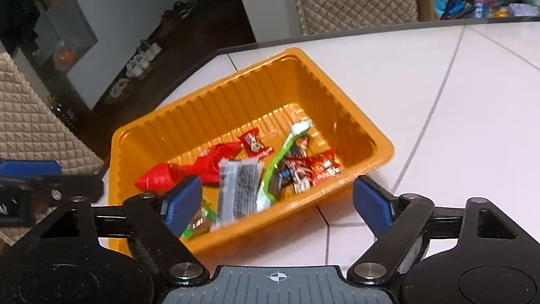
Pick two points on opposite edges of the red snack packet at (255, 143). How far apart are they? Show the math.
True span ≈ 3.7 cm
Edges: (248, 130), (263, 157)
Span in pixels = √((263 - 248)² + (157 - 130)²) = 31 px
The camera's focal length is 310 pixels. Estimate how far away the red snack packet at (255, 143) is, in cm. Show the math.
Depth = focal length · true span / span in pixels = 310 · 3.7 / 31 = 37.0 cm
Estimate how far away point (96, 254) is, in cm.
5.6
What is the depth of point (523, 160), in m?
0.262
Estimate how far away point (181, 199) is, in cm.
10.6
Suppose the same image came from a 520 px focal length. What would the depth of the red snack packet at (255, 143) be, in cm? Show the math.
Depth = focal length · true span / span in pixels = 520 · 3.7 / 31 = 62.1 cm
